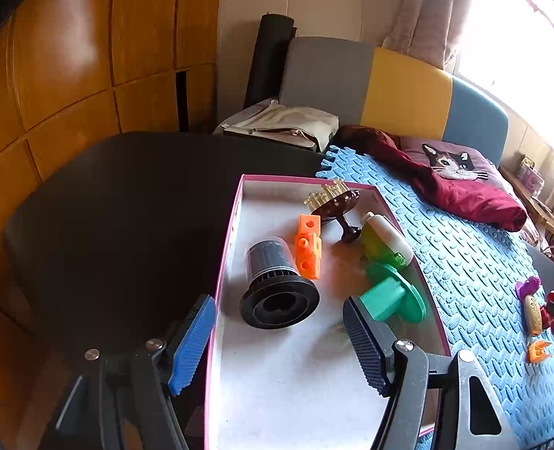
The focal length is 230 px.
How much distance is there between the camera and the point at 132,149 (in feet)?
1.571

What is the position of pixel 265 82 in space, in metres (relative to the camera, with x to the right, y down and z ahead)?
(-0.058, -0.692, 0.957)

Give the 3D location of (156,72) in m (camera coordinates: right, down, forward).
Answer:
(-0.524, -0.679, 0.742)

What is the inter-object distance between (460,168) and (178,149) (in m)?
0.876

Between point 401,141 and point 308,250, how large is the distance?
0.855 metres

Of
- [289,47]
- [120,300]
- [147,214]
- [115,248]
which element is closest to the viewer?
[120,300]

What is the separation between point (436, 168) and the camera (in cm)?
62.5

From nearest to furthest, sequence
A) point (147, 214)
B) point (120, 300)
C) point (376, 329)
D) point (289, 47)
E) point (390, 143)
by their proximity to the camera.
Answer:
1. point (376, 329)
2. point (120, 300)
3. point (147, 214)
4. point (390, 143)
5. point (289, 47)

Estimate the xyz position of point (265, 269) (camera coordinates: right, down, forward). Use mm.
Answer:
(-8, 32, 165)

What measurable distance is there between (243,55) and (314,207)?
1.301m

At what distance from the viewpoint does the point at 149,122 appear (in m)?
0.835

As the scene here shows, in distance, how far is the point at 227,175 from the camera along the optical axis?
0.375m

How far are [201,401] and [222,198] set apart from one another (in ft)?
0.856

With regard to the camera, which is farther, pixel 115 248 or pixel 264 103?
pixel 264 103

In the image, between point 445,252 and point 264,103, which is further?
point 264,103

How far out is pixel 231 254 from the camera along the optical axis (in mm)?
222

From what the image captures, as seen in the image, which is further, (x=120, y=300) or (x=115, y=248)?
(x=115, y=248)

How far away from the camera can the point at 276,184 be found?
0.295 m

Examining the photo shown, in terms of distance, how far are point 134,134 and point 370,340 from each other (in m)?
0.750

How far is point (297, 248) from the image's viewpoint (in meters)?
0.205

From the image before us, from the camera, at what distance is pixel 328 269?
22.3 centimetres

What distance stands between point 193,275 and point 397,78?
102.6cm

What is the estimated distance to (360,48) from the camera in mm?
725
